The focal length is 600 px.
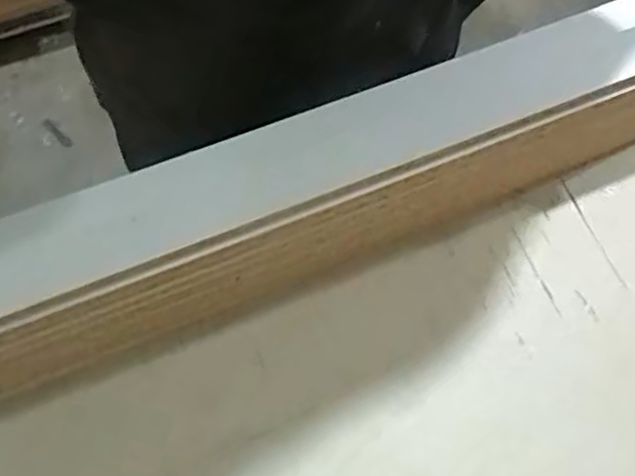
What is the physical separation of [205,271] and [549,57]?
14.77 inches

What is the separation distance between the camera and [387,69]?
537mm

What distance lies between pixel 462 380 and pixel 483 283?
0.329ft

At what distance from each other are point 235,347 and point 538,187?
1.190 ft

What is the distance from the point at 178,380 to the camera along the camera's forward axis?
586 millimetres

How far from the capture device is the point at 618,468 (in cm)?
54.7

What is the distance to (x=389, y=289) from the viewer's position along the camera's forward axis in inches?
24.00

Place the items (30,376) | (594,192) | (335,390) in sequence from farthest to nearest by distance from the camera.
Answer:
(594,192), (335,390), (30,376)

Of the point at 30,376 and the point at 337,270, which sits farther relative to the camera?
the point at 337,270

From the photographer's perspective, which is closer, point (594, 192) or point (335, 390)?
point (335, 390)

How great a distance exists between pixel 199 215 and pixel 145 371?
188 mm

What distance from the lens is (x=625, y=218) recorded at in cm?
64.0

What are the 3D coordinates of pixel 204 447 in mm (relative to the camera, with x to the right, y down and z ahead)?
(-106, 193, 567)

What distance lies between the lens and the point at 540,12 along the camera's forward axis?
1848 millimetres

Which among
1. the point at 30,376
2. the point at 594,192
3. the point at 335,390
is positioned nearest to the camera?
the point at 30,376

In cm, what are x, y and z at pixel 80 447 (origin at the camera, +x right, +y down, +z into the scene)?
(-22.1, 19.4, 56.6)

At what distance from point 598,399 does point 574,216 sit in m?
0.185

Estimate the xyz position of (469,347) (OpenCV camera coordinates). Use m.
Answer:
(0.147, 0.105, 0.593)

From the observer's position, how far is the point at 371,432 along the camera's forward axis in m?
0.571

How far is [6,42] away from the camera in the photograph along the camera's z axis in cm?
154.1

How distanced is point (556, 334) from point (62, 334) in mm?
457

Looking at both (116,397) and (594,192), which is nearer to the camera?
(116,397)

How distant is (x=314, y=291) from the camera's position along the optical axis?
60.8cm
